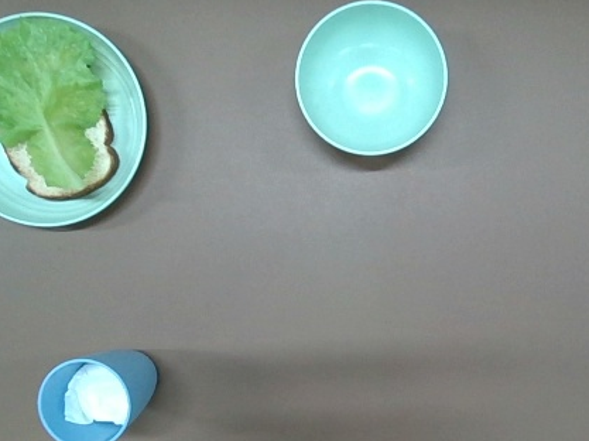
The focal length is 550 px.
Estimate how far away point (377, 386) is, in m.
0.563
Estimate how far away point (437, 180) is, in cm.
54.5
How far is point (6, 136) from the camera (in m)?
0.515
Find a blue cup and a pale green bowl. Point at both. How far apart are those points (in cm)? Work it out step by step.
Blue cup: at (136, 371), depth ≈ 50.7 cm
Pale green bowl: at (372, 74), depth ≈ 53.0 cm
Gap in the image plane ≈ 36.0 cm
Depth gap = 53.0 - 50.7 = 2.3 cm
Distance = √(gap in the image plane² + depth gap²) = √(36.0² + 2.3²) = 36.1 cm
